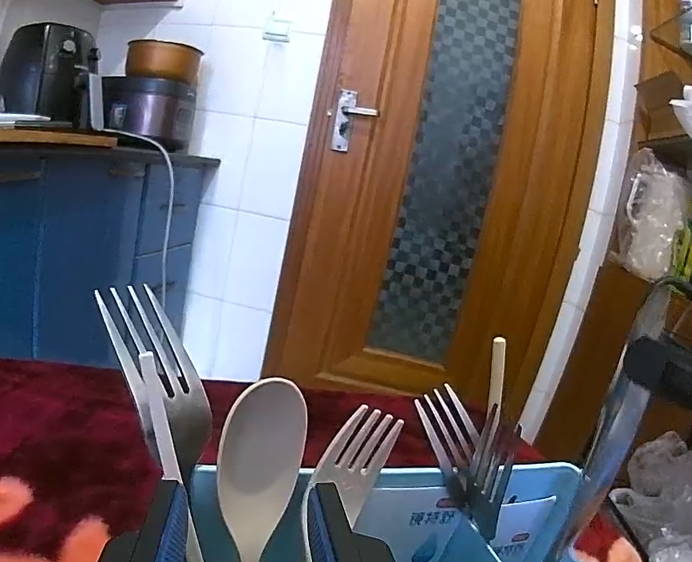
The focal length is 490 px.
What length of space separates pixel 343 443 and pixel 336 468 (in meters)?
0.010

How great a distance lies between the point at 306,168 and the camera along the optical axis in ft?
4.632

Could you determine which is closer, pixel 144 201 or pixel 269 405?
pixel 269 405

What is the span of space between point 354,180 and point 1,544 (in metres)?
1.281

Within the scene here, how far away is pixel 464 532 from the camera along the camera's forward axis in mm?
187

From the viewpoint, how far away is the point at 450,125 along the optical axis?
1356mm

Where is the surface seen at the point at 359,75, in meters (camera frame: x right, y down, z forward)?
(0.058, -0.580, 1.311)

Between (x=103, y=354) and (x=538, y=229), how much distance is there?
1.247 metres

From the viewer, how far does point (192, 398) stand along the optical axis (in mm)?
142

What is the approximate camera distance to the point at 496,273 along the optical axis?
4.710 feet

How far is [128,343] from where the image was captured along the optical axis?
15.1 centimetres

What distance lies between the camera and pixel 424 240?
142.2 centimetres

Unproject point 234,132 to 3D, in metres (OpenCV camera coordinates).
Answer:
(-0.327, -0.468, 1.461)

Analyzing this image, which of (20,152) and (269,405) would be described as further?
(20,152)

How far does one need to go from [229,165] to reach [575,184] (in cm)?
106.0

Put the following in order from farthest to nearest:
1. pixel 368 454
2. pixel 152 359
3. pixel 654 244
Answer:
pixel 654 244
pixel 368 454
pixel 152 359

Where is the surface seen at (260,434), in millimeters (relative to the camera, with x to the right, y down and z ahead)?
(-25, 46, 142)

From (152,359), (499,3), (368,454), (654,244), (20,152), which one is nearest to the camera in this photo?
(152,359)

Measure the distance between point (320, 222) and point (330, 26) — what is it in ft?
1.975

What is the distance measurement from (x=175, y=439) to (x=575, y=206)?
149.5 cm

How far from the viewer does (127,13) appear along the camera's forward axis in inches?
55.12

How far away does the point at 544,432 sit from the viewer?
1.370 m
